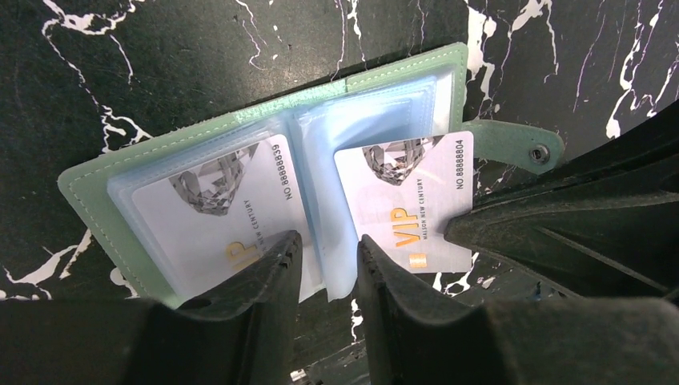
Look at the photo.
(1) I need to know whether the pale credit card near <406, 178> is less than 0.07 metres from the hand's fingertips. (yes/no)
Solution: Yes.
(2) Sideways distance, fingertips to the card holder near <312, 116>?
Solution: 0.005 metres to the left.
(3) Would a 0.05 metres advance of the TCP along its approach vector fall short of the card holder near <312, 116>? (yes/no)
Solution: No.
